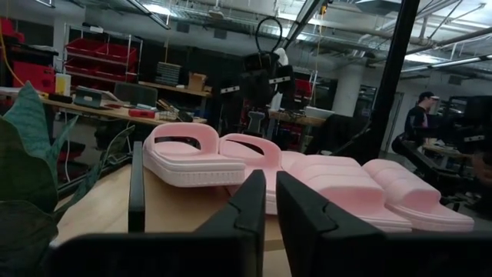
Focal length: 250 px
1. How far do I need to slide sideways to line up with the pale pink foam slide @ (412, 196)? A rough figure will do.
19 cm right
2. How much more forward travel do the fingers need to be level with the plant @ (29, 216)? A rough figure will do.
about 6 cm
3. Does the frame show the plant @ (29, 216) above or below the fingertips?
below
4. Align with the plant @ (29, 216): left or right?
left
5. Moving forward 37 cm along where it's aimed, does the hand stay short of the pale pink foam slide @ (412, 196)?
no
